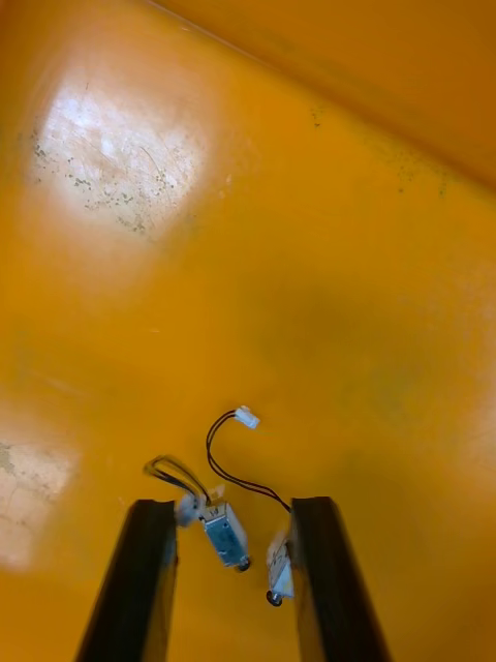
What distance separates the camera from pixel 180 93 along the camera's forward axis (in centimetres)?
13.6

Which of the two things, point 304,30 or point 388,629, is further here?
point 388,629

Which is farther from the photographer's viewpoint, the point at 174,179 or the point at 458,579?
the point at 458,579

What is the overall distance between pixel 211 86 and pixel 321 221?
5.9 centimetres

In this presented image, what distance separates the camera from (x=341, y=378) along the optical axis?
15.6cm

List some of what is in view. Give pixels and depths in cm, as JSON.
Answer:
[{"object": "yellow bin", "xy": [309, 260], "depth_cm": 14.8}]

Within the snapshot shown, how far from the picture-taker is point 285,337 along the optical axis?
153 mm

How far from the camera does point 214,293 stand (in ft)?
0.487

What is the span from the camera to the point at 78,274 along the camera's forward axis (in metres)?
0.145

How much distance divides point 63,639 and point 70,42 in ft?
0.753

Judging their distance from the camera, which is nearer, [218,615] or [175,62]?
[175,62]

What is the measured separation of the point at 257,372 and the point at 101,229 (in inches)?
3.03

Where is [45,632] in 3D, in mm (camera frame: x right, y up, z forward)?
(-81, -131, 169)

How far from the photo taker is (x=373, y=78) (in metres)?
0.139

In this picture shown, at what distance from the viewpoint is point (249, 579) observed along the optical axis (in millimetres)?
169

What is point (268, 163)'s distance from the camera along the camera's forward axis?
142 mm

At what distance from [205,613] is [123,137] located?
0.192 meters

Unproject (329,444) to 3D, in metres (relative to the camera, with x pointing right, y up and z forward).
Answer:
(0.036, -0.049, 0.161)
